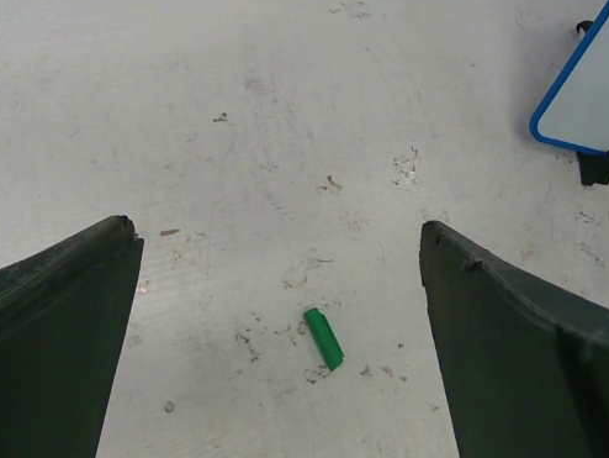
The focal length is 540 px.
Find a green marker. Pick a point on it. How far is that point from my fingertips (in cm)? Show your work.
Where the fingertips would meet: at (275, 229), depth ≈ 14.9 cm
Green marker: at (317, 321), depth ≈ 36.5 cm
Ahead = object depth - fingertip depth = 36.5 - 14.9 = 21.6 cm
Right of the fingertips ≈ 2.1 cm
Down from the fingertips ≈ 8.8 cm
Total distance = √(ahead² + right² + down²) = √(21.6² + 2.1² + 8.8²) = 23.4 cm
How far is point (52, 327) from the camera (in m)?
0.097
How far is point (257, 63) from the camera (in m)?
0.417
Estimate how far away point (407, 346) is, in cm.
39.0
